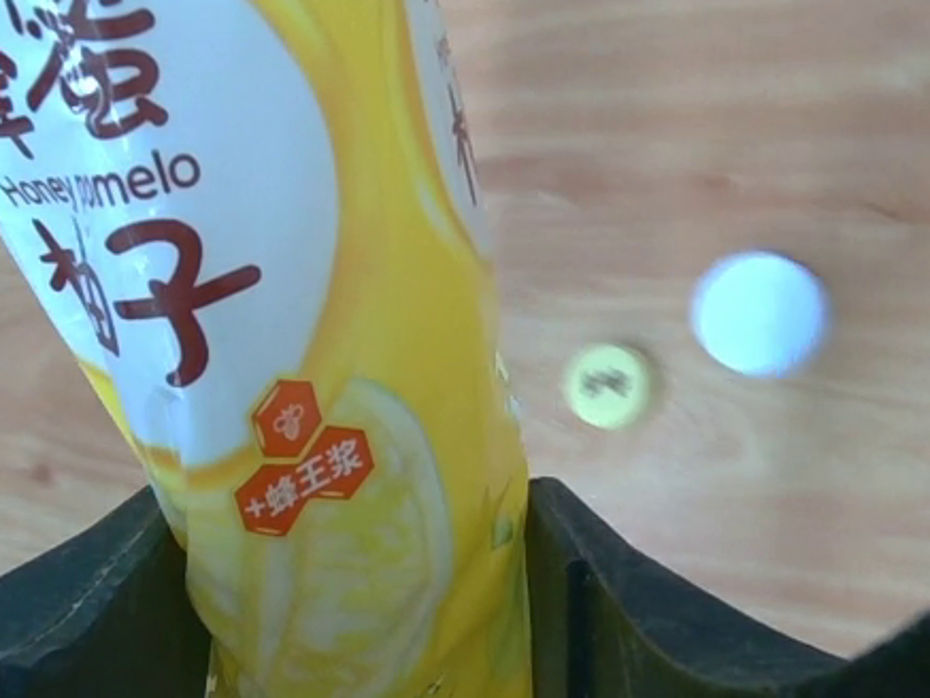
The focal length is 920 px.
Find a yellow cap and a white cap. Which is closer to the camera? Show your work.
Yellow cap: at (607, 386), depth ≈ 32.5 cm
White cap: at (758, 313), depth ≈ 29.1 cm
Compare the depths: 29.1 < 32.5
Answer: white cap
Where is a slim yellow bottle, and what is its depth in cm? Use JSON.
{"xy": [222, 294], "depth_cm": 8.5}
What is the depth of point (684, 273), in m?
0.316
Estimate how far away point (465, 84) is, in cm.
36.5
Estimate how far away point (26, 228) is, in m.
0.085
